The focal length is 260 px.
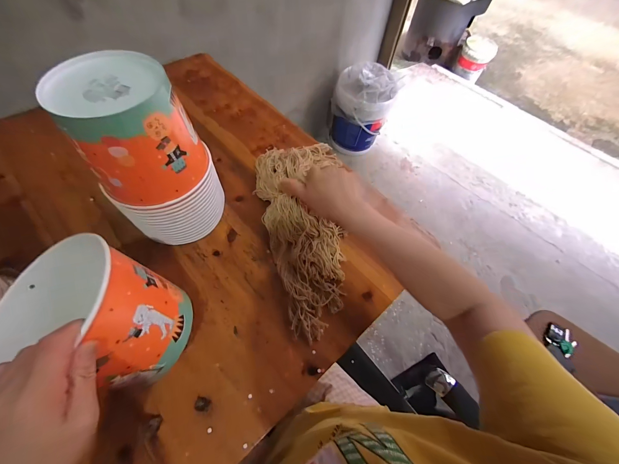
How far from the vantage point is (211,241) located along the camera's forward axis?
0.48 metres

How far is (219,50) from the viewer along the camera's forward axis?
92.2cm

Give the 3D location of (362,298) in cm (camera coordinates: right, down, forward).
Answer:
(9.0, 11.3, 44.3)

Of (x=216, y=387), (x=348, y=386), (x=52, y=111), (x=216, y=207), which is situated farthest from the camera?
(x=348, y=386)

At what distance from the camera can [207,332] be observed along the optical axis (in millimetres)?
405

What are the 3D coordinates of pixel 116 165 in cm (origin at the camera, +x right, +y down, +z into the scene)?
(-23.1, -7.9, 31.1)

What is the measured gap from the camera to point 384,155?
1.53 metres

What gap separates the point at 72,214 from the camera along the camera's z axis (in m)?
0.49

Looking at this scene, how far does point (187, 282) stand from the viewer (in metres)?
0.43

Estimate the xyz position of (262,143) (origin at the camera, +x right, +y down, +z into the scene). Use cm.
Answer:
(-10.9, -20.4, 60.1)

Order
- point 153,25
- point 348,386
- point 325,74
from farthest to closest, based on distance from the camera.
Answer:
point 325,74
point 153,25
point 348,386

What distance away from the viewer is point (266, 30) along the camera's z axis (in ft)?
3.17

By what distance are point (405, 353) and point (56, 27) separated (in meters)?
1.42

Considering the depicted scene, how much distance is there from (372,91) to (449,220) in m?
0.75

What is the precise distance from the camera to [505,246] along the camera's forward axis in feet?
4.33

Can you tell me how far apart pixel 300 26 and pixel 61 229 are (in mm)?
1054

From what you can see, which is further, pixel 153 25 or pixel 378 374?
pixel 153 25

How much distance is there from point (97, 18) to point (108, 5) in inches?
1.60

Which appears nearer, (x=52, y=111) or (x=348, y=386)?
(x=52, y=111)

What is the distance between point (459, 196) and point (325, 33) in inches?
41.16

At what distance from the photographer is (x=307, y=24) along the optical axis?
3.366 ft

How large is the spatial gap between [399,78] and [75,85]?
130.6 cm

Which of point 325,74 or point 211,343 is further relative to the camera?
point 325,74
